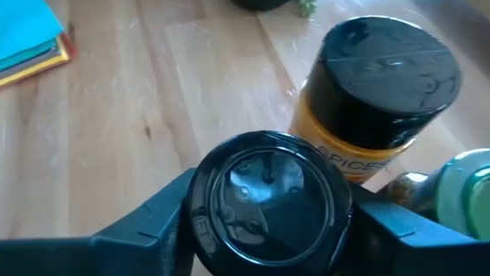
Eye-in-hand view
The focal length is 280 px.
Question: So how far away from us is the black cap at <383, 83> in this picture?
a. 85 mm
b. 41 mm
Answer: a

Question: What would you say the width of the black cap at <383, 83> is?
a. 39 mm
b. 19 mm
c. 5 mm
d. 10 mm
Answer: a

